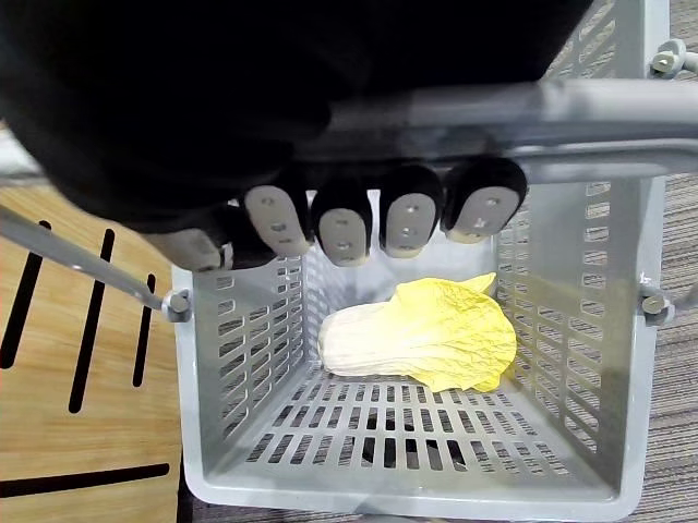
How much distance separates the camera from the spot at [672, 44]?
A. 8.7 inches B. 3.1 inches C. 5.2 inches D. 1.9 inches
C
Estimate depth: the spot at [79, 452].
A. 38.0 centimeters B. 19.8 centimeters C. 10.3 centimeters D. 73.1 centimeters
A
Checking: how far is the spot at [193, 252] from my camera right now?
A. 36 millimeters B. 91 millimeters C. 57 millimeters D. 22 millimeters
B
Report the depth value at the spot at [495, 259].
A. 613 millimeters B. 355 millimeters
B
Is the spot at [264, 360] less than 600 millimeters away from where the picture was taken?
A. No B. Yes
B
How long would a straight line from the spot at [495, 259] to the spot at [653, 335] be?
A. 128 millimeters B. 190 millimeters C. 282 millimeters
B
